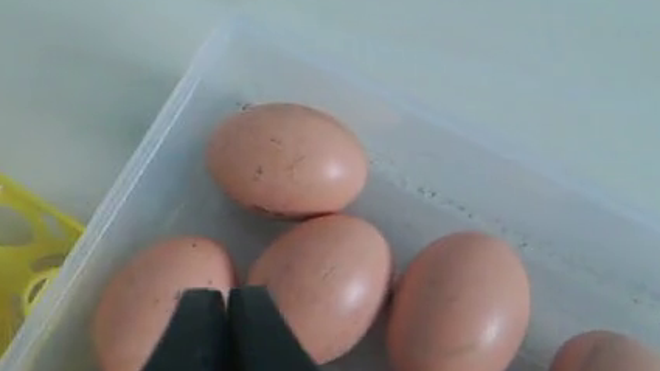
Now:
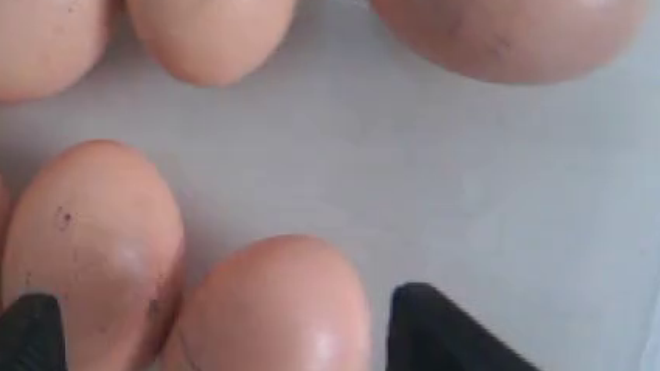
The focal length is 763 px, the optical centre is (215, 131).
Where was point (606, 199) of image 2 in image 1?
out of view
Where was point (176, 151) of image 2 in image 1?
out of view
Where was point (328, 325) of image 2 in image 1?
out of view
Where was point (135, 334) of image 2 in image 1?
out of view
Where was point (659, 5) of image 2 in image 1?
out of view
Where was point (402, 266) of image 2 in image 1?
out of view
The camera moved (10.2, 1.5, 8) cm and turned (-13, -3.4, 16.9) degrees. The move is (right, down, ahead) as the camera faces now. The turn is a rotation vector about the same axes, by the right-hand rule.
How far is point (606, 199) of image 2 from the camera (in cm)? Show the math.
Same point in image 1: out of view, so can't triangulate
Depth ~ 18.6 cm
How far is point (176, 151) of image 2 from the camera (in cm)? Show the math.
Same point in image 1: out of view, so can't triangulate
Depth ~ 20.8 cm
